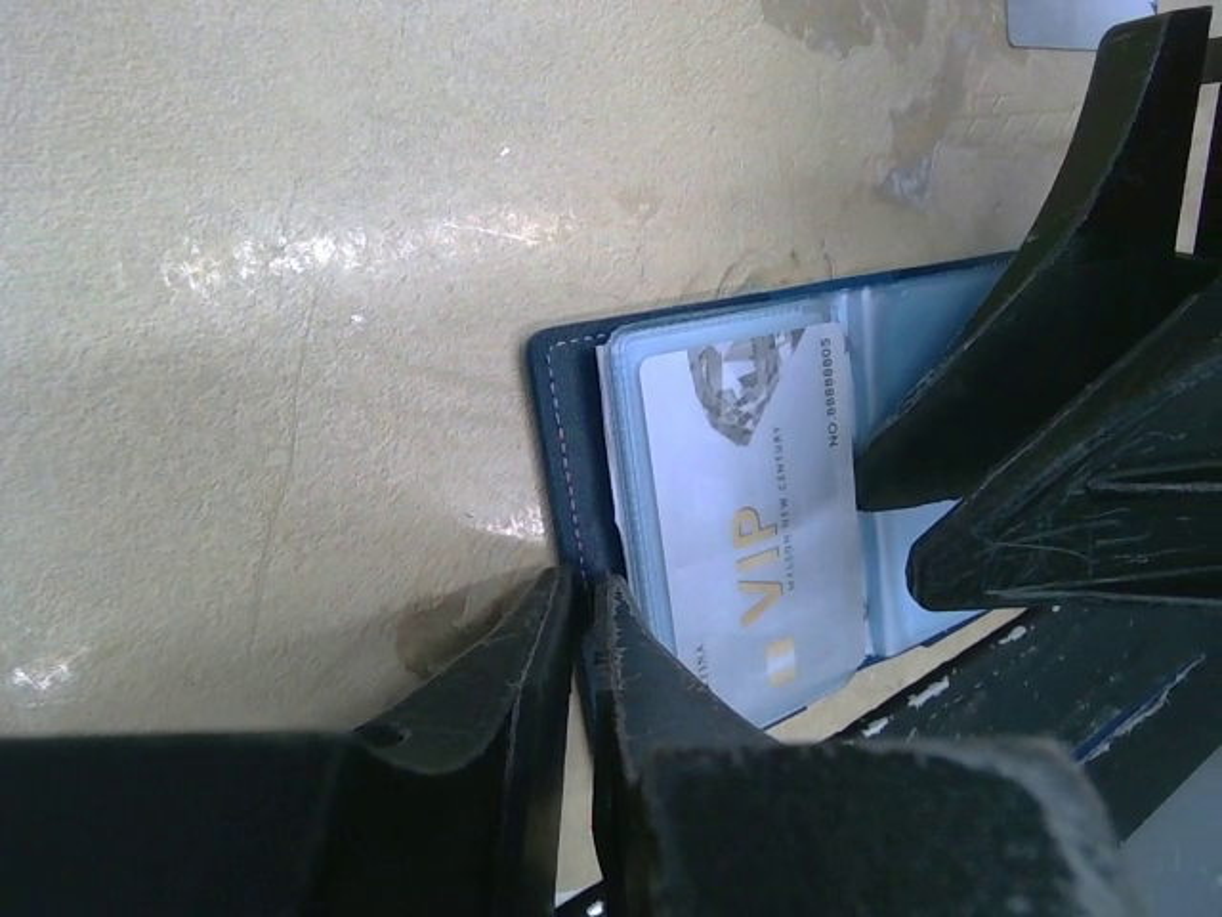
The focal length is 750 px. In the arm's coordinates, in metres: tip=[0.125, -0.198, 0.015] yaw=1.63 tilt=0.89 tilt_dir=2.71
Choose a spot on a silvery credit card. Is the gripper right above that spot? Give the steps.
Silvery credit card: at (728, 428)
Going straight down, the gripper lands at: (572, 583)
Gap right in the picture: about 0.031 m
Gap up in the picture: about 0.031 m
Picture right, in the arm's axes = (cos(yaw), sin(yaw)) = (cos(1.63), sin(1.63)) = (-0.059, 0.998)
Picture up, in the arm's axes = (-sin(yaw), cos(yaw)) = (-0.998, -0.059)
Move = gap right * picture right + gap up * picture up = 0.031 * (-0.059, 0.998) + 0.031 * (-0.998, -0.059) = (-0.033, 0.029) m
Goal = tip + move = (0.125, -0.198) + (-0.033, 0.029) = (0.092, -0.169) m
Distance to move = sqrt((-0.033)^2 + 0.029^2) = 0.044 m
Lined up (within 0.02 m)? 0.044 >= 0.02, so no
